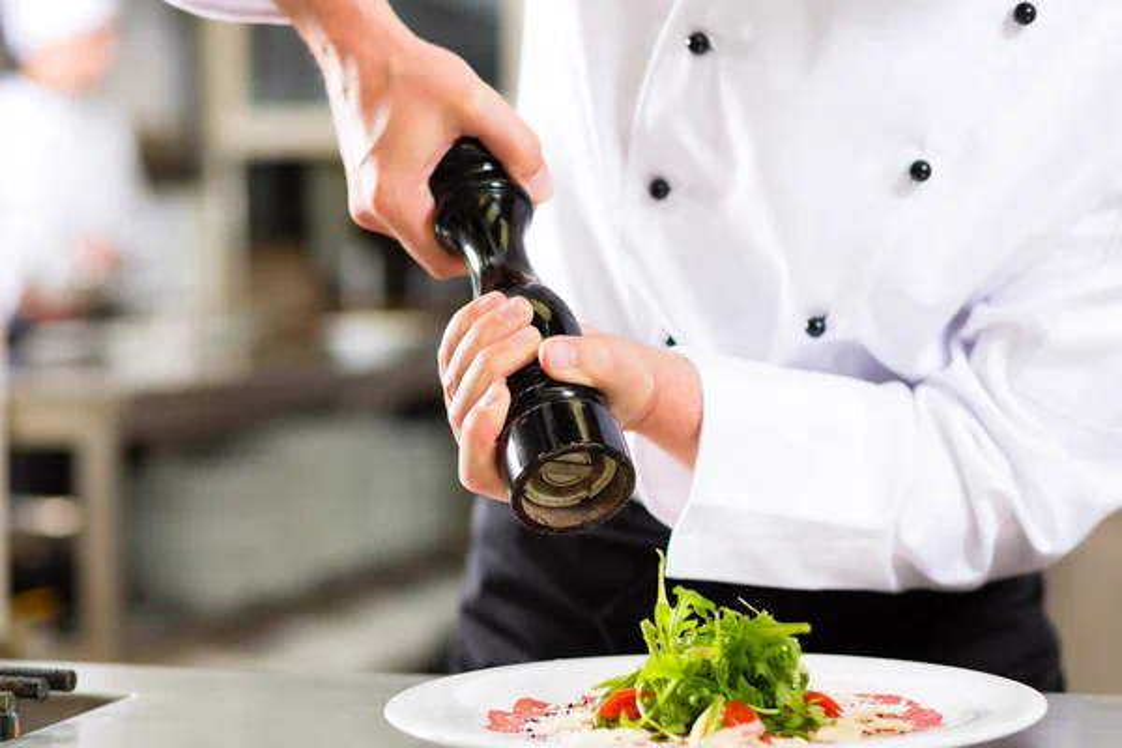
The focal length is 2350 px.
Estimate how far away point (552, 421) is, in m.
1.039
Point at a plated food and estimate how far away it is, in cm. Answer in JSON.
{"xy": [715, 690], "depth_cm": 101.7}
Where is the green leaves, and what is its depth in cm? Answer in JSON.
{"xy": [717, 666], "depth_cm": 102.7}
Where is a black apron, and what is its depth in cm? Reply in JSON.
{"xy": [623, 584], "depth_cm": 138.1}
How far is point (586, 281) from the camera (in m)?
1.387
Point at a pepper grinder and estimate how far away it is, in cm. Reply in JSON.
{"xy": [545, 408], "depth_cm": 104.6}
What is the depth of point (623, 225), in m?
1.356
